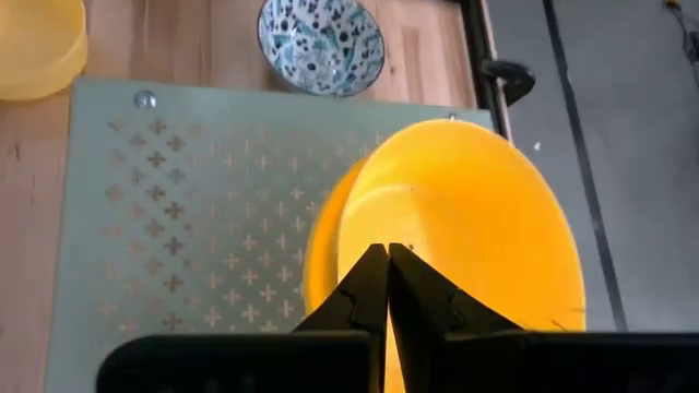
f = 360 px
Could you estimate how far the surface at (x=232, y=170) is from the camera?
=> 0.17 m
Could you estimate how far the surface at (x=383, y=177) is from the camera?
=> 0.16 m
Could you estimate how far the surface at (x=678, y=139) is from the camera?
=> 2.11 m
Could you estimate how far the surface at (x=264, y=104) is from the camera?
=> 0.19 m
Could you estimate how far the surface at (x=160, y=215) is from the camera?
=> 0.15 m
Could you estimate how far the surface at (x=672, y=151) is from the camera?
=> 2.06 m
